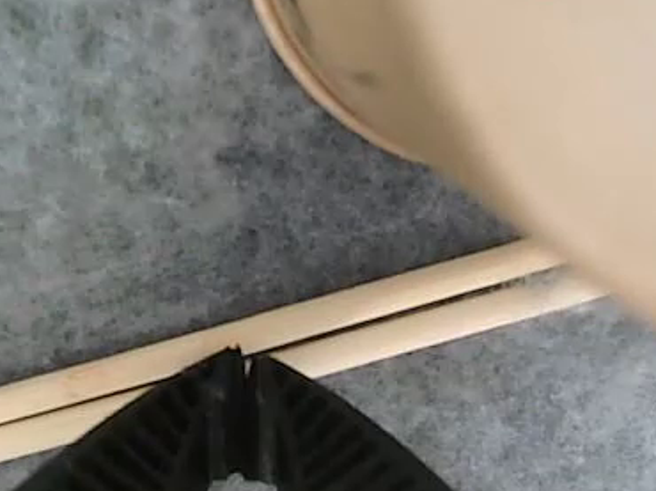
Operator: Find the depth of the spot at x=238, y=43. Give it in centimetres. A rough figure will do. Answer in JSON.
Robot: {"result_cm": 12}
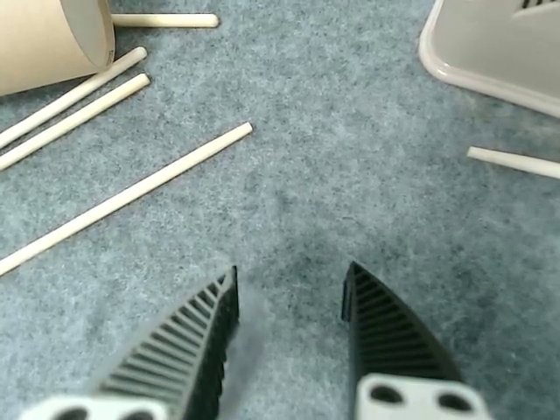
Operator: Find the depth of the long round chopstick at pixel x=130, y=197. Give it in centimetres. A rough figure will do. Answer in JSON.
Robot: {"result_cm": 17}
